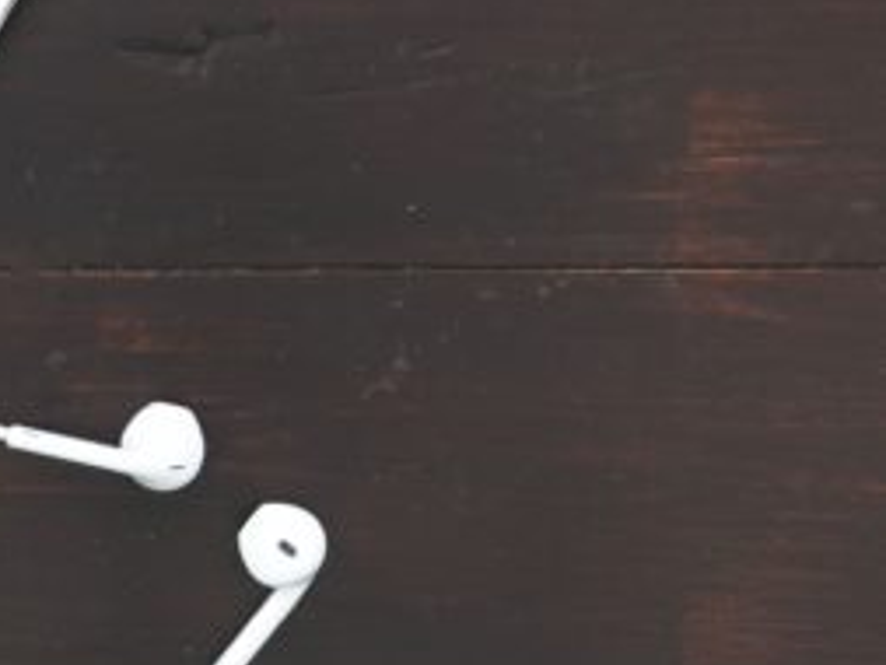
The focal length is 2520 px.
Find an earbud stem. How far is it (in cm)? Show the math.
Position in the image: (71, 449)
Endpoints: (8, 435), (138, 467)
Apparent size = sqrt((138 - 8)^2 + (467 - 435)^2) = 134 px
Physical size: about 2.6 cm
Depth = focal length * physical size / apparent size = 2520 * 2.6 / 134 = 48.9 cm
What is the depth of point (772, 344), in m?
0.500
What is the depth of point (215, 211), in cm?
50.3
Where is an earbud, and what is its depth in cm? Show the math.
Position in the image: (138, 449)
Endpoints: (8, 442), (204, 449)
Apparent size = sqrt((204 - 8)^2 + (449 - 442)^2) = 196 px
Physical size: about 3.8 cm
Depth = focal length * physical size / apparent size = 2520 * 3.8 / 196 = 48.9 cm
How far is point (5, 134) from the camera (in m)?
0.503
